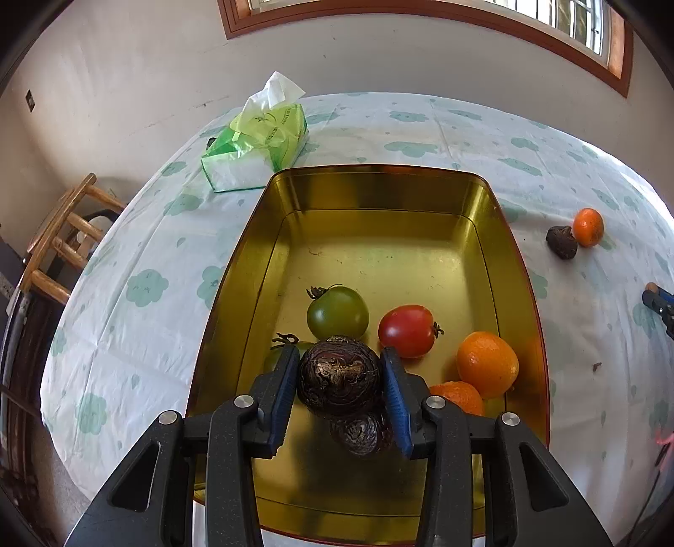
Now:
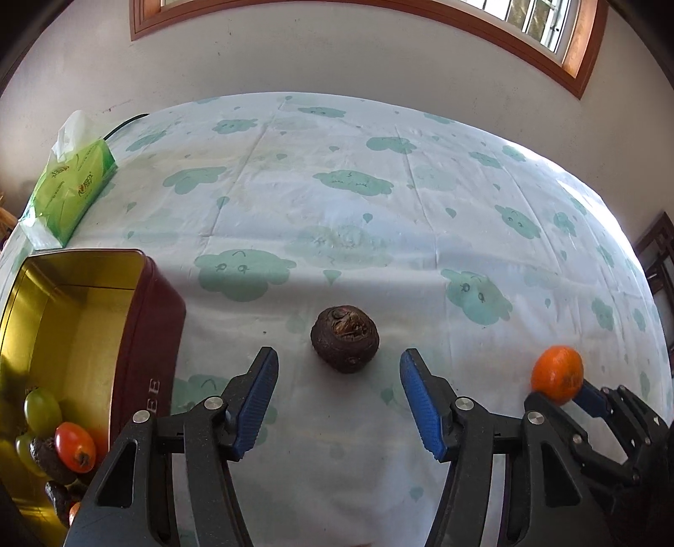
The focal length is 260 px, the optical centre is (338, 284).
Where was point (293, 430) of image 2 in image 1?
[556, 290]
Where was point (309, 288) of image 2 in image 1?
[536, 219]
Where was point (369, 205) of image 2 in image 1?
[538, 180]
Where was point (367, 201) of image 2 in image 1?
[537, 178]
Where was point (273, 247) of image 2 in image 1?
[504, 197]
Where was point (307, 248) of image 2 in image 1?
[522, 199]
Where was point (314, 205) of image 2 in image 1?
[510, 177]
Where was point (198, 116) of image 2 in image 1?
[362, 105]
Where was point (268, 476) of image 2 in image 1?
[554, 318]
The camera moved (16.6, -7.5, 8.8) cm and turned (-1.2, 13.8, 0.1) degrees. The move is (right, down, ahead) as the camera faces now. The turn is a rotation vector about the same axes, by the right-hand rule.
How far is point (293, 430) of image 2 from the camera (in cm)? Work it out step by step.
Same point in image 1: (556, 290)
Lens distortion: too large to triangulate
Estimated depth ≈ 11.7 cm
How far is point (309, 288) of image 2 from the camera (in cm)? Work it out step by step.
Same point in image 1: (536, 219)
Lens distortion: too large to triangulate
Estimated depth ≈ 15.7 cm
